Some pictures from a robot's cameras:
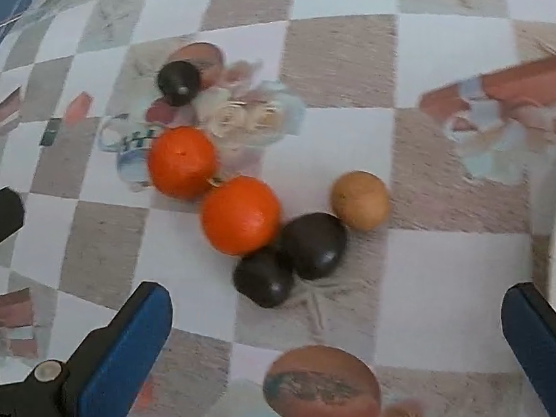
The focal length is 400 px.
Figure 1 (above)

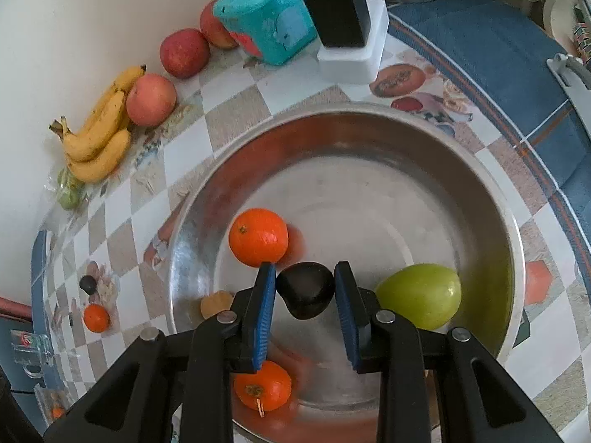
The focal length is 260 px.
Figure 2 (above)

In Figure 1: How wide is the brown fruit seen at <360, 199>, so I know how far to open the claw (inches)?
1.1 inches
